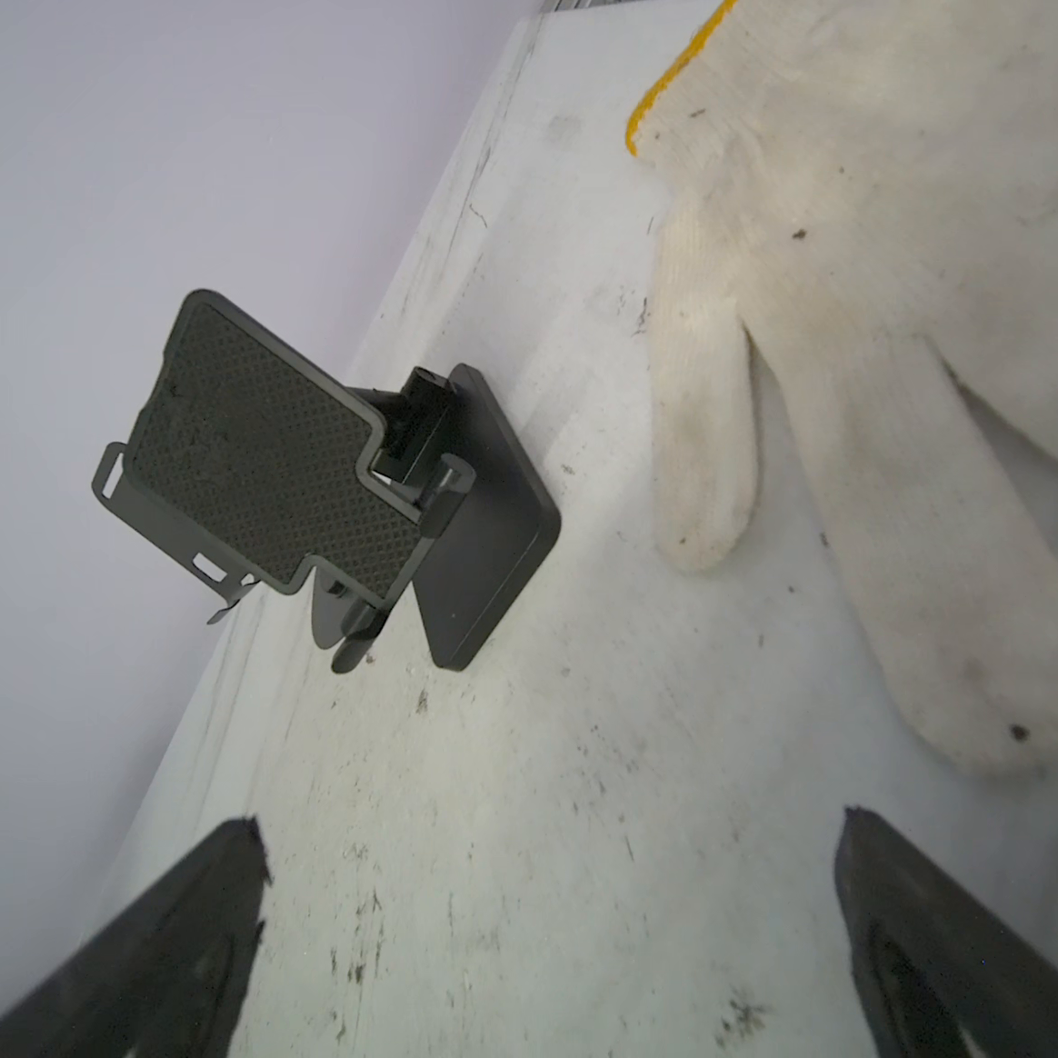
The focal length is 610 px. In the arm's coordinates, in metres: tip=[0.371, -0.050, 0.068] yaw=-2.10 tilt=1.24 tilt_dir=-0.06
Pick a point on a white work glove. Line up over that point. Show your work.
White work glove: at (1002, 344)
Where the gripper would land: (745, 851)
Offset right in the picture: about 0.072 m
Offset up in the picture: about 0.071 m
Picture right, in the arm's axes = (cos(yaw), sin(yaw)) = (cos(-2.10), sin(-2.10)) = (-0.505, -0.863)
Picture up, in the arm's axes = (-sin(yaw), cos(yaw)) = (0.863, -0.505)
Move = offset right * picture right + offset up * picture up = 0.072 * (-0.505, -0.863) + 0.071 * (0.863, -0.505) = (0.025, -0.098) m
New position = tip + move = (0.371, -0.050) + (0.025, -0.098) = (0.396, -0.148) m
Distance to move = sqrt(0.025^2 + (-0.098)^2) = 0.101 m
Lined up already (within 0.02 m)? 0.101 >= 0.02, so no
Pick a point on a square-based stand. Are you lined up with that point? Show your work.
Square-based stand: at (340, 497)
Where the gripper would land: (745, 851)
Offset right in the picture: about -0.079 m
Offset up in the picture: about 0.090 m
Picture right, in the arm's axes = (cos(yaw), sin(yaw)) = (cos(-2.10), sin(-2.10)) = (-0.505, -0.863)
Picture up, in the arm's axes = (-sin(yaw), cos(yaw)) = (0.863, -0.505)
Move = offset right * picture right + offset up * picture up = -0.079 * (-0.505, -0.863) + 0.090 * (0.863, -0.505) = (0.118, 0.023) m
New position = tip + move = (0.371, -0.050) + (0.118, 0.023) = (0.489, -0.027) m
Distance to move = sqrt(0.118^2 + 0.023^2) = 0.120 m
Lined up (within 0.02 m)? 0.120 >= 0.02, so no
